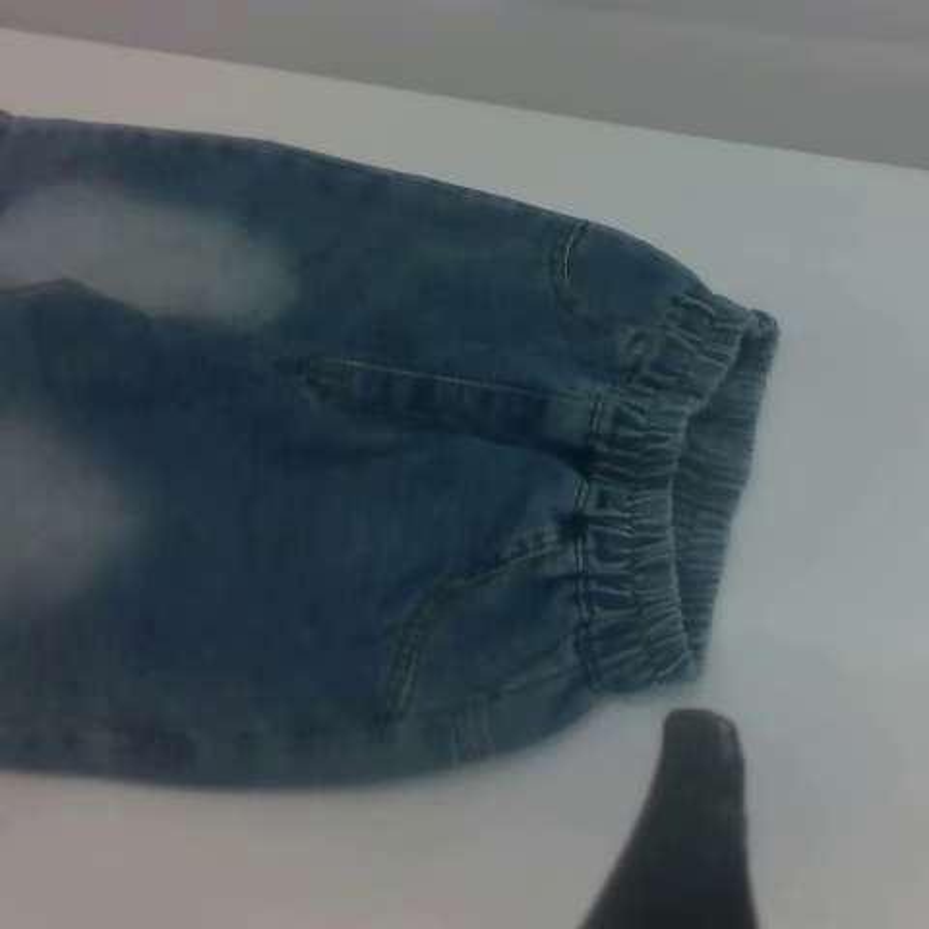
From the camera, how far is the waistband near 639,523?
0.51 m
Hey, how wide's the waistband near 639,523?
0.07 m
